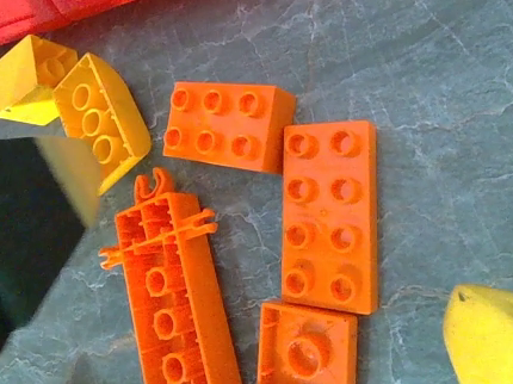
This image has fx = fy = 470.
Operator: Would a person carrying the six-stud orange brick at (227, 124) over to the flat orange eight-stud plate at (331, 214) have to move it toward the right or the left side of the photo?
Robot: Right.
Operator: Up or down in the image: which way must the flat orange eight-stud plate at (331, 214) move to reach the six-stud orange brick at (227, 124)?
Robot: Up.
